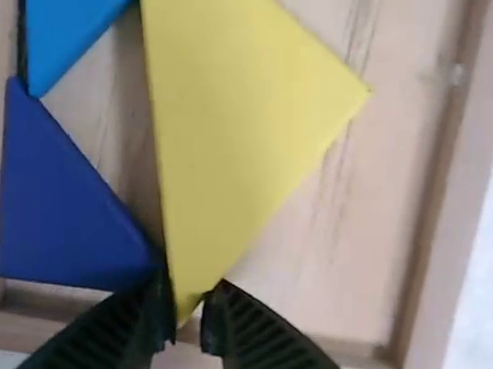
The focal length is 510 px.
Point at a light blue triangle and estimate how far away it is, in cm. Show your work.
Location: (65, 0)
Opposite edges: (21, 17), (117, 17)
Size in the image = 117 − 21 = 96 px
Real size ≈ 2.3 cm
Distance = focal length × real size / size in the image = 510 × 2.3 / 96 = 12.2 cm
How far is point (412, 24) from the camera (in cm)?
11.4
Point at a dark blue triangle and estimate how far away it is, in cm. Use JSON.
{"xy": [53, 216], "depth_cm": 13.0}
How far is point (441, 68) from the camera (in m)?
0.116
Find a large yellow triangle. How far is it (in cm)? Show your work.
Location: (230, 119)
Opposite edges: (154, 131), (360, 109)
Size in the image = √((360 − 154)² + (131 − 109)²) = 207 px
Real size ≈ 4.9 cm
Distance = focal length × real size / size in the image = 510 × 4.9 / 207 = 12.1 cm
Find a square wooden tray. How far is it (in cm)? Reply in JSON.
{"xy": [445, 220], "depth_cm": 12.2}
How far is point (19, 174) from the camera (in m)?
0.128
